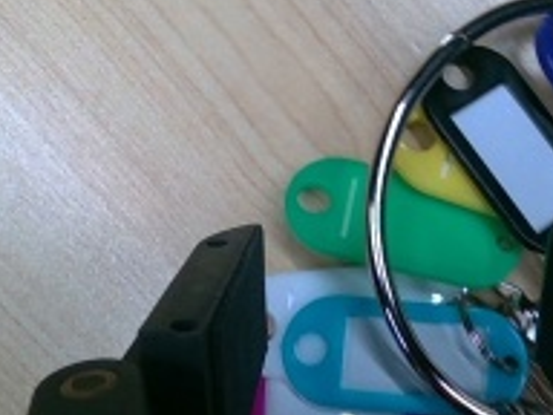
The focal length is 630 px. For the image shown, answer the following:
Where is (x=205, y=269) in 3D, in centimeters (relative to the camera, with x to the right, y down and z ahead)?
(-0.9, 0.9, 8.6)

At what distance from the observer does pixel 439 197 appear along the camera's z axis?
12.1cm

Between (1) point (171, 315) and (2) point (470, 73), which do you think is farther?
(2) point (470, 73)

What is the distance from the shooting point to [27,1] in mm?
135

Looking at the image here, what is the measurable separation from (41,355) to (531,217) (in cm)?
10.4

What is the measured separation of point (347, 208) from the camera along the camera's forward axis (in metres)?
0.123

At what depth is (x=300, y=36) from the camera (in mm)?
130

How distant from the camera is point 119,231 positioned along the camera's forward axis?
0.438 ft

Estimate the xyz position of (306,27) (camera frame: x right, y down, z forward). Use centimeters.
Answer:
(0.7, -3.6, 13.0)

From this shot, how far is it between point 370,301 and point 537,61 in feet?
0.197

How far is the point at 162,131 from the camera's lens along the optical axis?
5.21 inches

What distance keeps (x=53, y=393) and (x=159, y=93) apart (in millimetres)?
77

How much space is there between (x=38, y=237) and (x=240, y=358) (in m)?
0.068

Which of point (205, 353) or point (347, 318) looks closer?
point (205, 353)

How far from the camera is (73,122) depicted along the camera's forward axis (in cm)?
13.4

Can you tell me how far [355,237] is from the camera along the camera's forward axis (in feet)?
0.400

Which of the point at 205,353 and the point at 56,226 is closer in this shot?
the point at 205,353

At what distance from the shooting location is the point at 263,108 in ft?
0.428

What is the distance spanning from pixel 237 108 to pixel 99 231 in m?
0.038

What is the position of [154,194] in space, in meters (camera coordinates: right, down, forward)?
(-0.024, -0.002, 0.133)

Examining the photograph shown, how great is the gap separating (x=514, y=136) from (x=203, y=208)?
64 millimetres
